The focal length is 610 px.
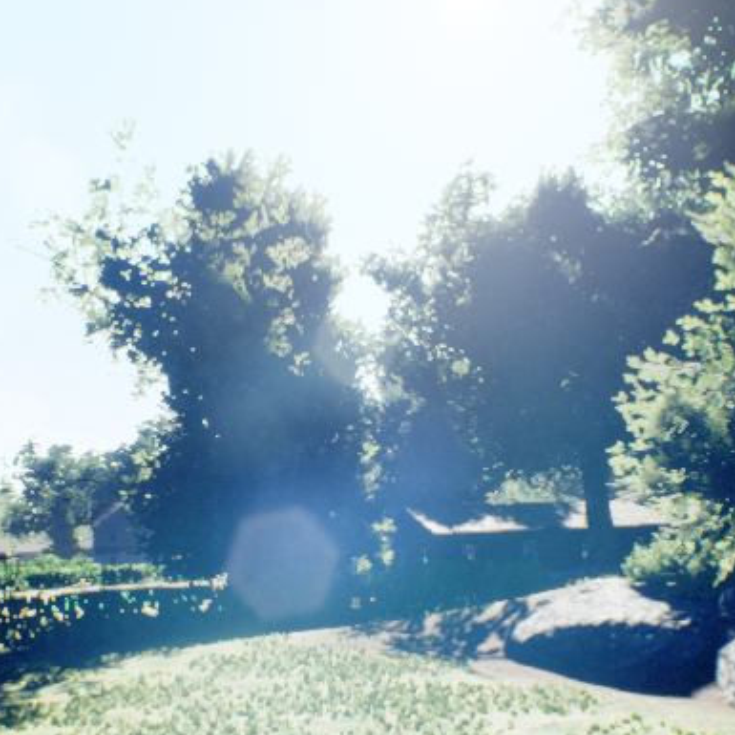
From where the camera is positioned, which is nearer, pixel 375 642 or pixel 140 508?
pixel 375 642

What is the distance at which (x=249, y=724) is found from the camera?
7247 mm

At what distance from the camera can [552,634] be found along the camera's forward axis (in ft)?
34.6

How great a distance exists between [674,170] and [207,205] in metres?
22.3

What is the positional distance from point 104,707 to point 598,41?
2397 cm

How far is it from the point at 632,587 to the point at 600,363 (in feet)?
114

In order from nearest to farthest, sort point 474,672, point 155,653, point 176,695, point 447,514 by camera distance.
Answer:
point 176,695 → point 474,672 → point 155,653 → point 447,514

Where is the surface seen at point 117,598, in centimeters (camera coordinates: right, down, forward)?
(-891, 823, 2025)

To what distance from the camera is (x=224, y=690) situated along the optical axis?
9.28 metres

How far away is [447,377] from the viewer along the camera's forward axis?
44355mm

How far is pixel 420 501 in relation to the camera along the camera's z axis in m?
65.0

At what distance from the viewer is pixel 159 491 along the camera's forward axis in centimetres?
2866

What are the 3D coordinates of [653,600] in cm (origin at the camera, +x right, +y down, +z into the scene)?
(482, 400, 1035)

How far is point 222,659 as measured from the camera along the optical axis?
11632 mm

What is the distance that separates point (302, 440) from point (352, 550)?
621 centimetres

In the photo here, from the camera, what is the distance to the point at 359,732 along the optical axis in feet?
23.0

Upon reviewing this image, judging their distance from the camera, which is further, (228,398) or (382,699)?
(228,398)

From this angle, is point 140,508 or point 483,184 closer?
point 140,508

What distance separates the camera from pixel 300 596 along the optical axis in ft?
76.0

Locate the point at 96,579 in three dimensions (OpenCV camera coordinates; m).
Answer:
(-26.66, 20.84, 55.98)

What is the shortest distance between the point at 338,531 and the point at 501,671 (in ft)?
68.3

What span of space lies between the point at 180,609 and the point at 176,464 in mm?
8300

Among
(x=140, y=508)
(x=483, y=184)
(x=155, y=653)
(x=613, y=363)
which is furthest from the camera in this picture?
(x=483, y=184)
